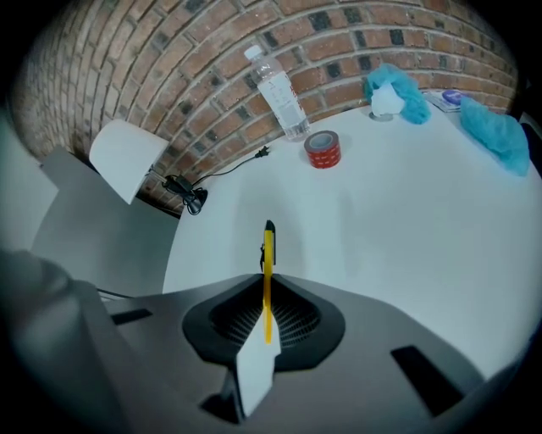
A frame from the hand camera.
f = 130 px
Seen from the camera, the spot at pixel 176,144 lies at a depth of 35.1 centimetres.
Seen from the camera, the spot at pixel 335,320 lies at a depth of 4.0 centimetres.
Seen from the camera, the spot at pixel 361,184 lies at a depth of 17.5 centimetres.
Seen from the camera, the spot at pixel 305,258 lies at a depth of 17.8 centimetres.
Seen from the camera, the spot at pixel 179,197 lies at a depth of 62.3 centimetres.
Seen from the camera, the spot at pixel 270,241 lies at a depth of 12.4 centimetres.
